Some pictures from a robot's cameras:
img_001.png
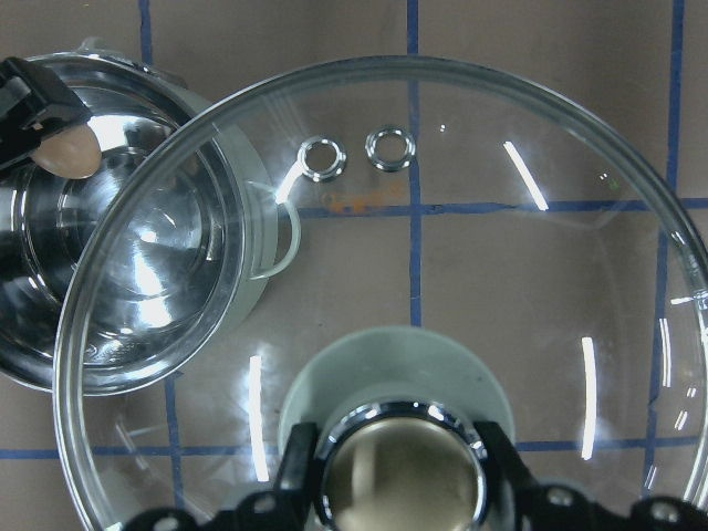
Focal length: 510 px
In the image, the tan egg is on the left.
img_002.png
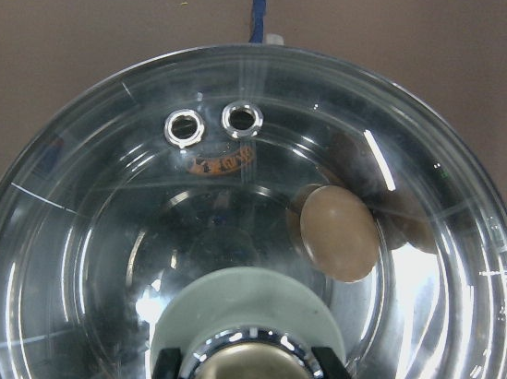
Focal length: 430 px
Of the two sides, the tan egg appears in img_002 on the right.
